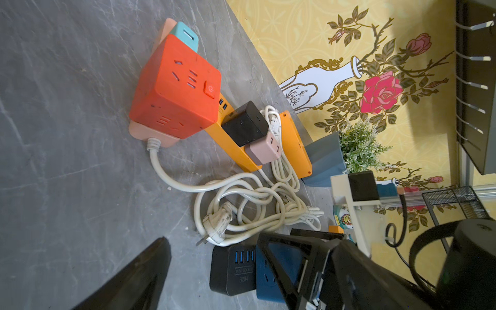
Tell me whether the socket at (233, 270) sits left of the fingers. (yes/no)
yes

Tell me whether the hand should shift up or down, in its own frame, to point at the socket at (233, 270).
down

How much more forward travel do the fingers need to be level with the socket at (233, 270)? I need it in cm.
about 6.0 cm

